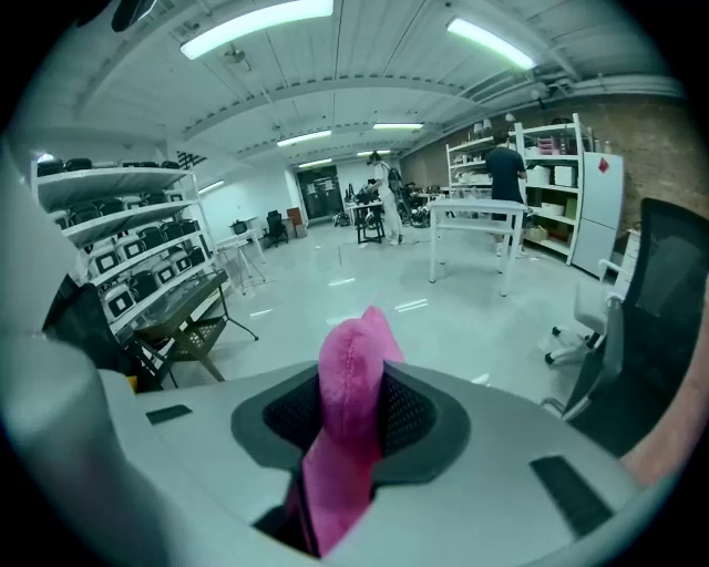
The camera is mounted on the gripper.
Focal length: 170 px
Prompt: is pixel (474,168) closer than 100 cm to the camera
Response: no

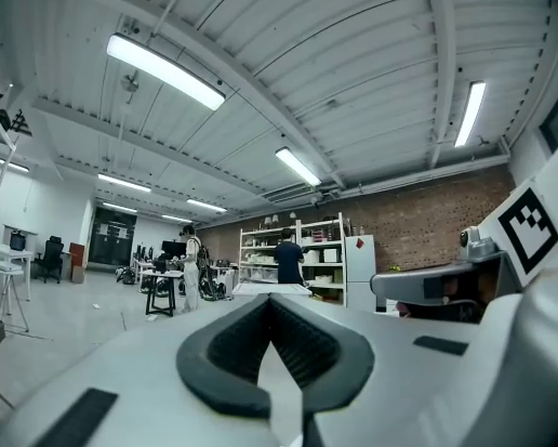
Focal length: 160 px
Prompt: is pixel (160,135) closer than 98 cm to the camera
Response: no

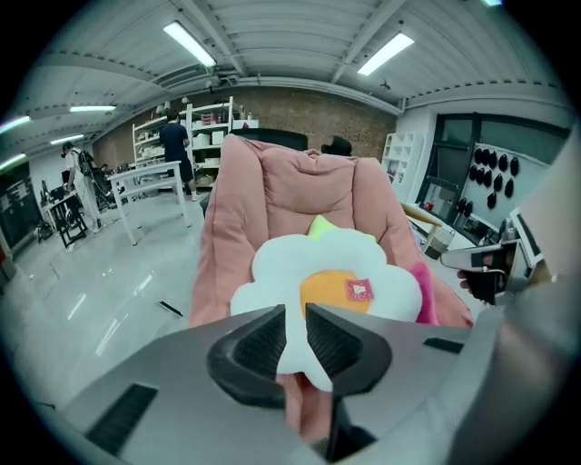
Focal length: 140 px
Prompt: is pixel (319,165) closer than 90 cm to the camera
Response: yes

